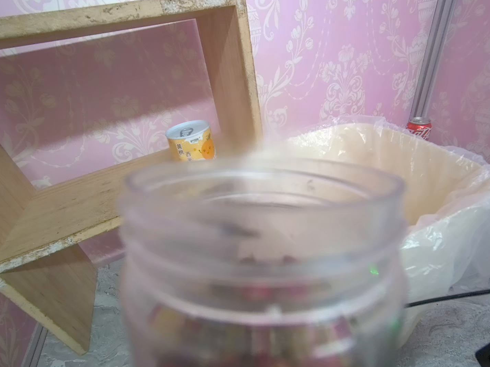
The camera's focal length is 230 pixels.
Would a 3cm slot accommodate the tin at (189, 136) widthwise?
no
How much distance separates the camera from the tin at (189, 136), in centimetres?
It's 36.0cm away.
